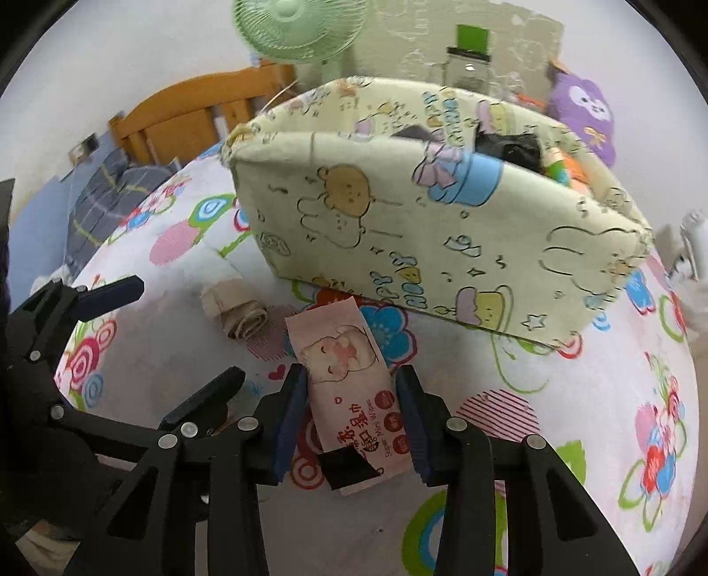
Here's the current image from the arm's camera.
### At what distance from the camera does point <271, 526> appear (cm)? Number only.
9.2

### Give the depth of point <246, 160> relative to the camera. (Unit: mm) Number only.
92

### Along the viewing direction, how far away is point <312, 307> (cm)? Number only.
16.2

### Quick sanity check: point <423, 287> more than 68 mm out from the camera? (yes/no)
yes

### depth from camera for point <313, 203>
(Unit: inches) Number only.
4.2

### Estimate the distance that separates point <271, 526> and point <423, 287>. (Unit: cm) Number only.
13.9

